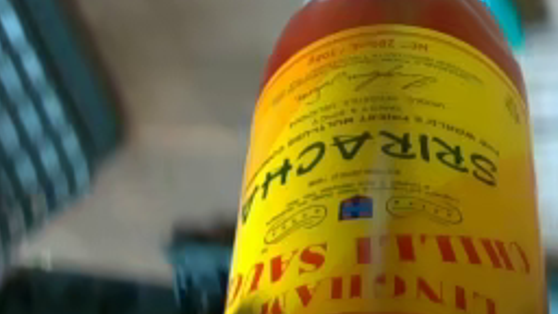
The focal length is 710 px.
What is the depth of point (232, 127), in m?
0.543
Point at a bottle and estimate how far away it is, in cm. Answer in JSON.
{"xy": [386, 312], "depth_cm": 7.9}
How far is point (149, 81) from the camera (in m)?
0.576
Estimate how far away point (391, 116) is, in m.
0.097
